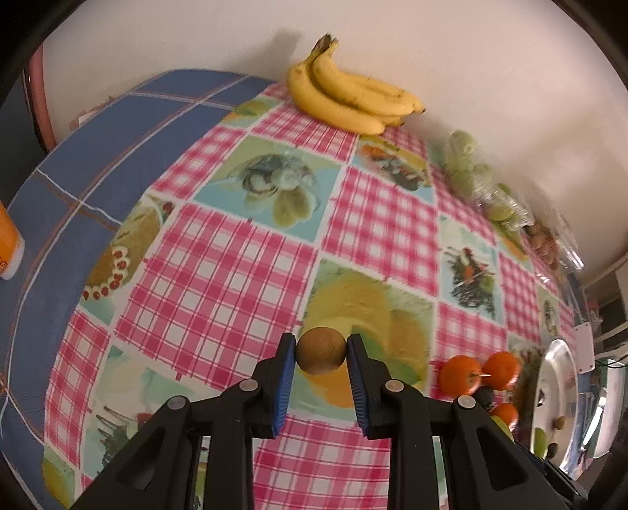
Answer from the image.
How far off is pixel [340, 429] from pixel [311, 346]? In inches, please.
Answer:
3.2 in
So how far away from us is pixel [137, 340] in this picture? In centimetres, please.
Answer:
12.5 cm
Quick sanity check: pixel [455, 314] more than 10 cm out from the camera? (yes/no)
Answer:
Yes
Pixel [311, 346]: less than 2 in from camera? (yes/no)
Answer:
No
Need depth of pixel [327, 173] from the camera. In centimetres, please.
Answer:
23.7 cm
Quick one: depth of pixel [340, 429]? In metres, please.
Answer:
0.138 m
